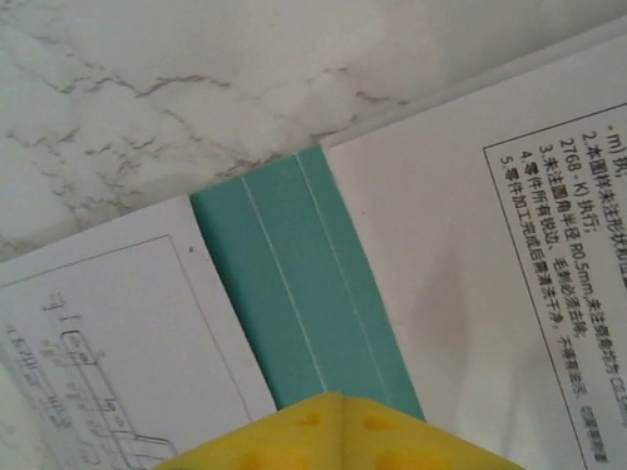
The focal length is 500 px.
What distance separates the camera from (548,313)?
0.093 metres

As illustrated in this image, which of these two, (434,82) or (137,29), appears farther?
(137,29)

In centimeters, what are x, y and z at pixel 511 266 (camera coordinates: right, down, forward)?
(3.9, 0.6, 9.5)

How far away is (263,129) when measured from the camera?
0.121m

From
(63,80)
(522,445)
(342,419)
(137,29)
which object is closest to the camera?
(342,419)

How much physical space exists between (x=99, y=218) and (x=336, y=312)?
100 mm

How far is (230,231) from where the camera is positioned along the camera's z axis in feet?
0.456

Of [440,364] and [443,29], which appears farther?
[440,364]

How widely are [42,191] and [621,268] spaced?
0.644 feet

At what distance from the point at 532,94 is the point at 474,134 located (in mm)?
12

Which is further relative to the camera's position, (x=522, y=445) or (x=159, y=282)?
(x=159, y=282)

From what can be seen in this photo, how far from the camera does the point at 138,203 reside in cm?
16.1

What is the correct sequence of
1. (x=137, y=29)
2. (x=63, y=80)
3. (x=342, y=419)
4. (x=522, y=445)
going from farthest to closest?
(x=63, y=80) > (x=137, y=29) > (x=522, y=445) > (x=342, y=419)

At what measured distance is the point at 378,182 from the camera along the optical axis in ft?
0.348

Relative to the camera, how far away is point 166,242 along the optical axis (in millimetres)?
159

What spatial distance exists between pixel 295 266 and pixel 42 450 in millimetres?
262

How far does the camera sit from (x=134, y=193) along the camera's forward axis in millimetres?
161

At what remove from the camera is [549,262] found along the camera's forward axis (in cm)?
9.0

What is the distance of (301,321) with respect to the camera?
13.4 centimetres

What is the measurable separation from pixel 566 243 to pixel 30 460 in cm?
35.4

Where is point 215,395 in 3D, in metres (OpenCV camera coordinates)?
(-0.033, 0.055, 0.171)

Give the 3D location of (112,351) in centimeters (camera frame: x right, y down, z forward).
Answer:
(-8.2, 4.8, 20.5)
